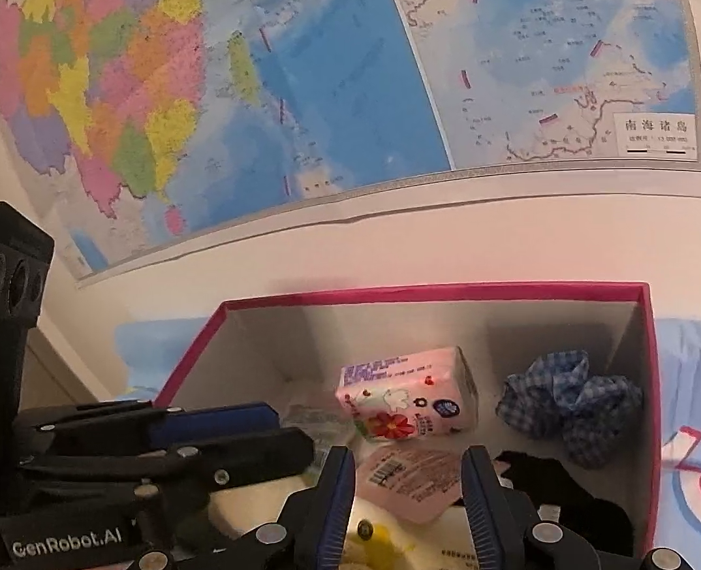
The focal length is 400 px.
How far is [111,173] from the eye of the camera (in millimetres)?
368

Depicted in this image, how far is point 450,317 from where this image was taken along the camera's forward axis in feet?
0.68

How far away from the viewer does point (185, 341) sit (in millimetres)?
447

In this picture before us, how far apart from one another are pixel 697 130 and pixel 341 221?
0.21 meters

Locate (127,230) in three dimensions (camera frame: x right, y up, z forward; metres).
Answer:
(-0.265, 0.074, 0.423)

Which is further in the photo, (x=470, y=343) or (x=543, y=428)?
(x=470, y=343)

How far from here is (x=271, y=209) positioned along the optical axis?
289 millimetres

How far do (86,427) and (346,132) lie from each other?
19.8cm

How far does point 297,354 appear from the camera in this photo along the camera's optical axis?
305 mm

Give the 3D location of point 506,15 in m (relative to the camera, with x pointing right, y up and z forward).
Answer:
(0.062, 0.124, 0.141)

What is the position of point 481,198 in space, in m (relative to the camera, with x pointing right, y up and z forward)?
(0.068, 0.048, 0.204)

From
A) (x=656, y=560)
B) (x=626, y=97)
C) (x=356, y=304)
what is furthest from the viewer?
(x=356, y=304)

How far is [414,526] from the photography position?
144mm

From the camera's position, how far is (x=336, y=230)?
272 mm

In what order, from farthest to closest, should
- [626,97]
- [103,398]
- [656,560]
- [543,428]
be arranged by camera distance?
[103,398] → [543,428] → [626,97] → [656,560]

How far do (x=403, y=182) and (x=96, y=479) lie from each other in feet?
0.67

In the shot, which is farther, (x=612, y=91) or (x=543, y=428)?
(x=543, y=428)

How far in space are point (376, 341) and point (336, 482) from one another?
15.9 cm

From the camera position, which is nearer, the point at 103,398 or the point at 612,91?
the point at 612,91

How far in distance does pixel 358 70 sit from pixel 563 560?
220 mm

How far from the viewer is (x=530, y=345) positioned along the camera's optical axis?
0.19 m

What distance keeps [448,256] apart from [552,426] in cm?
11.6

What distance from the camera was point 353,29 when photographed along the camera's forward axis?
0.18 meters
